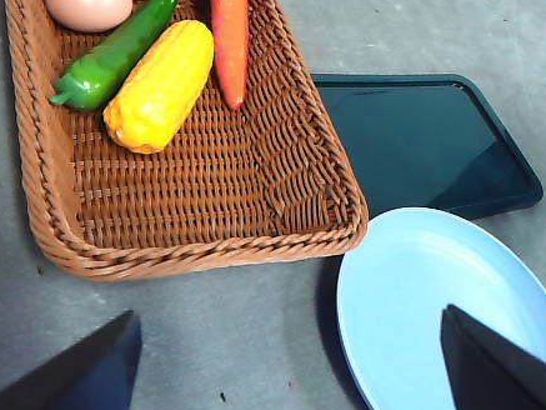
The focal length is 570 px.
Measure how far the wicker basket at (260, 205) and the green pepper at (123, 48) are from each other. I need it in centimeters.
14
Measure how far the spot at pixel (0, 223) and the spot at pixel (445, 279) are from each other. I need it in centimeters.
31
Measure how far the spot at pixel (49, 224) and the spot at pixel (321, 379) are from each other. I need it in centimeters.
19
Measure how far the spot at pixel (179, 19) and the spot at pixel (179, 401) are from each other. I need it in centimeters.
31
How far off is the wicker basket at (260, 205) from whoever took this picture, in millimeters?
406
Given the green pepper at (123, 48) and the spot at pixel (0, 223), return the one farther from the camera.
green pepper at (123, 48)
